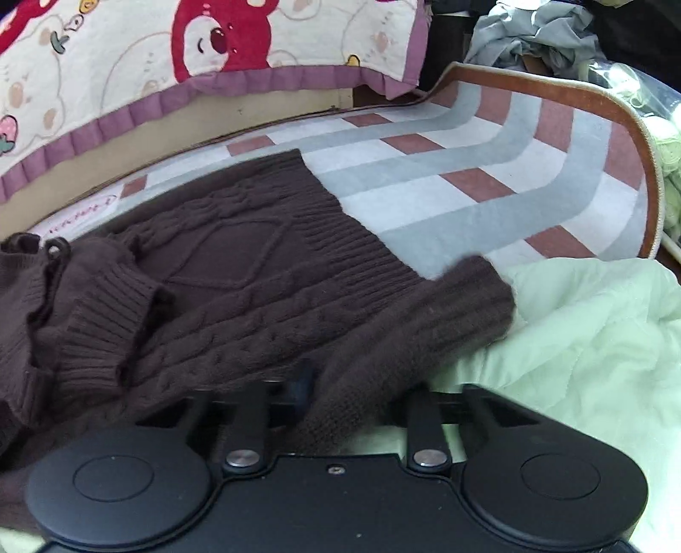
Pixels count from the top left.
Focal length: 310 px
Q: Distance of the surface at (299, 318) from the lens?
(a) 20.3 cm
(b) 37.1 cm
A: a
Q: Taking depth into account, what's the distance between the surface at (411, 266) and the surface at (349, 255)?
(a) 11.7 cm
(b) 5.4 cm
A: b
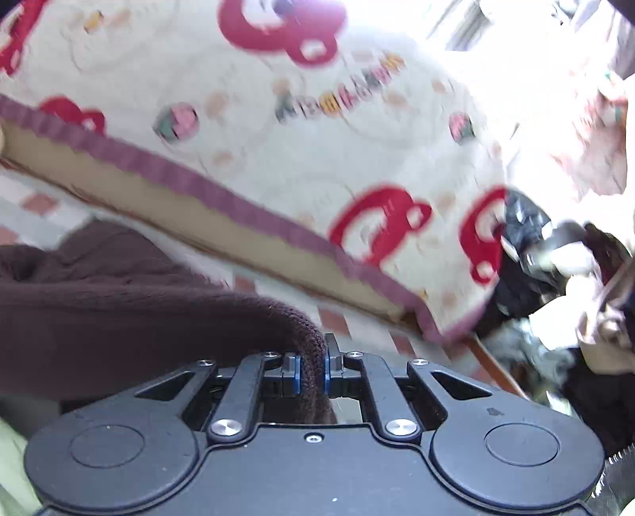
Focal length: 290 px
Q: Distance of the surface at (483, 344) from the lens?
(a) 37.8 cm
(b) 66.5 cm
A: b
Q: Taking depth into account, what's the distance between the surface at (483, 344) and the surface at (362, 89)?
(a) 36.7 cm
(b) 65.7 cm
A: b
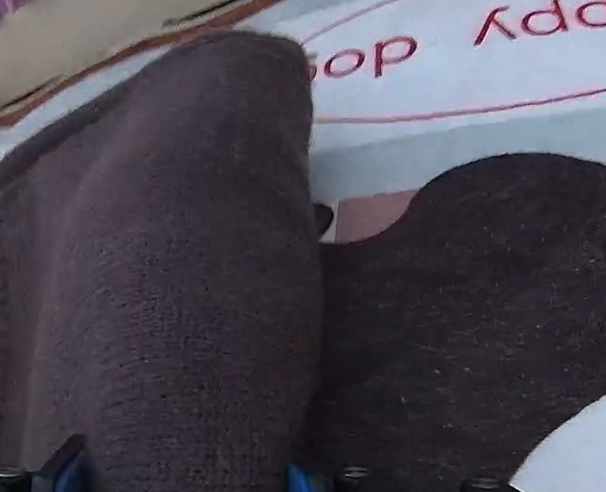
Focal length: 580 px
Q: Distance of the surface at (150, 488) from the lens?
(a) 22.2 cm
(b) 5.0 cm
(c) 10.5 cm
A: c
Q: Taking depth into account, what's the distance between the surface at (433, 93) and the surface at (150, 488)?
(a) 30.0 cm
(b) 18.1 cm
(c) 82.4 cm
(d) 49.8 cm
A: b
